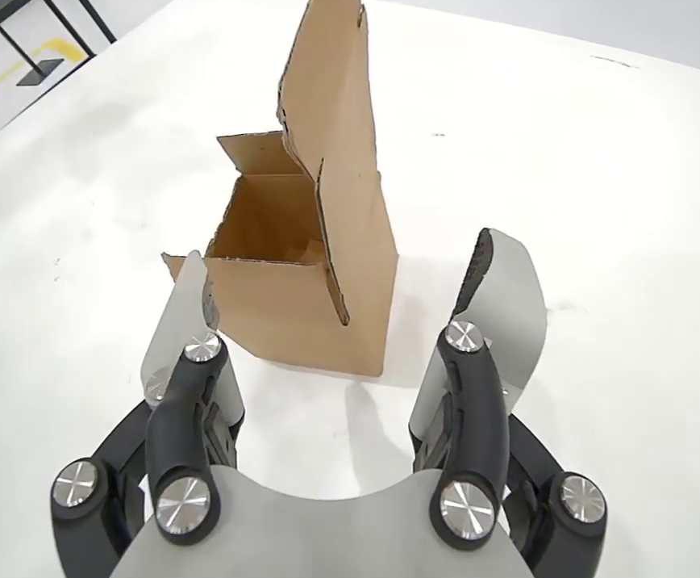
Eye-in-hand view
the open-topped cardboard carton located at (x=300, y=304) distance from lens (mm) = 165
farther from viewpoint the surface at (x=581, y=106) vs the surface at (x=85, y=467) = surface at (x=581, y=106)
the surface at (x=621, y=161) distance from lens (mm) = 242
depth order the surface at (x=424, y=23) vs the surface at (x=548, y=41) - farther = surface at (x=424, y=23)
the surface at (x=39, y=472) depth (from camera) (mm) = 252
depth reading for the surface at (x=529, y=175) (mm) = 256
